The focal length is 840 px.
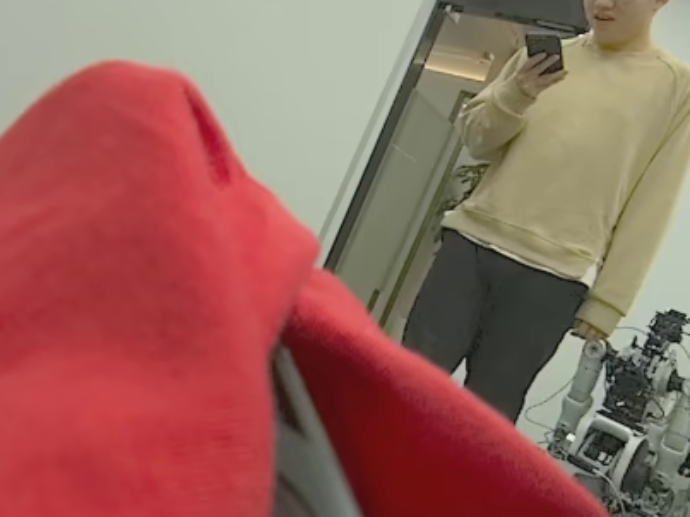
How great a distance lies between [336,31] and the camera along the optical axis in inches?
56.90

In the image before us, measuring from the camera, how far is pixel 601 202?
77.40 inches

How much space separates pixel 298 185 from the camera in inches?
59.17

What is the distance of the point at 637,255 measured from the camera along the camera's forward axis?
1993mm

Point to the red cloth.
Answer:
(36, 495)

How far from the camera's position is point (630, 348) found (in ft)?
11.268

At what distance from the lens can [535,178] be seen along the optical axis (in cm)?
199.3

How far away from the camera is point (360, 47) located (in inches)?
60.10

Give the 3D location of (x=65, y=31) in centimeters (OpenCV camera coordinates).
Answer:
(-32.2, -27.0, 94.3)

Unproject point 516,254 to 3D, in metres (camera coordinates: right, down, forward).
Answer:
(0.375, -0.012, 1.973)

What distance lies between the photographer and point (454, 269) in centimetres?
201.7

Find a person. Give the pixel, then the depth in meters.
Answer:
(567, 189), 1.973 meters
